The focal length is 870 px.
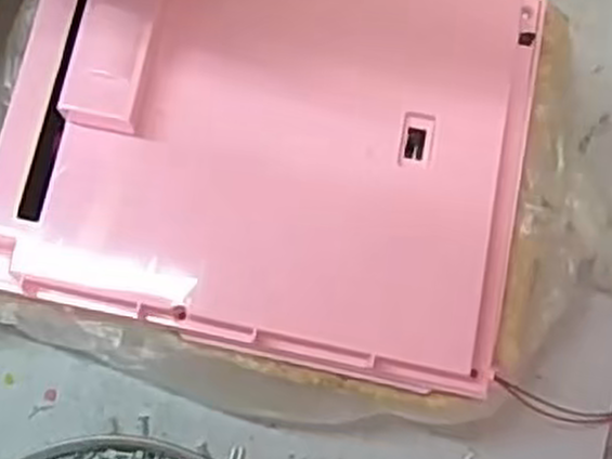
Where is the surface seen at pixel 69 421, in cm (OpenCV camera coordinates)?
(-8.2, 6.6, 30.4)

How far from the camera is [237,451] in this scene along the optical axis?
0.305m

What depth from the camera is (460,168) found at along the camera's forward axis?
269 millimetres

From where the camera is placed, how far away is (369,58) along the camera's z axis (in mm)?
265

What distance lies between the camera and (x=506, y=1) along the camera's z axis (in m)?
0.283

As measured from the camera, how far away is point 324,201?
26.2cm

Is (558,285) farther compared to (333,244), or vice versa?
(558,285)

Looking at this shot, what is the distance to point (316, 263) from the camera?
259 millimetres

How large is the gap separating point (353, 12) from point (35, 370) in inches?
6.50

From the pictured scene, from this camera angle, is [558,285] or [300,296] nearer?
[300,296]

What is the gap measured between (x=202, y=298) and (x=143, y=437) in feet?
0.242

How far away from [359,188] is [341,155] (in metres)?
0.011

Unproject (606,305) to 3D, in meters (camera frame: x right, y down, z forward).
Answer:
(0.104, 0.026, 0.318)

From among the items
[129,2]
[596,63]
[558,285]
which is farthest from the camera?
[596,63]

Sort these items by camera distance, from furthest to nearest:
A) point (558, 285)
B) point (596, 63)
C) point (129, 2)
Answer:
1. point (596, 63)
2. point (558, 285)
3. point (129, 2)

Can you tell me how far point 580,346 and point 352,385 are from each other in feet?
0.303

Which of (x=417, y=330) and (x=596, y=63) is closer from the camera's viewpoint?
(x=417, y=330)

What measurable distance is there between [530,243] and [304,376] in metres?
0.082

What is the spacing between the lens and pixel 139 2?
0.252 meters

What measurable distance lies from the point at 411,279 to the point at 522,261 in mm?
41

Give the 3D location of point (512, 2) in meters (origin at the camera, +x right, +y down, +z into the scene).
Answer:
(0.067, -0.074, 0.284)

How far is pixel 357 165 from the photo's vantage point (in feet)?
0.864

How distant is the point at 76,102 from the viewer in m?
0.250
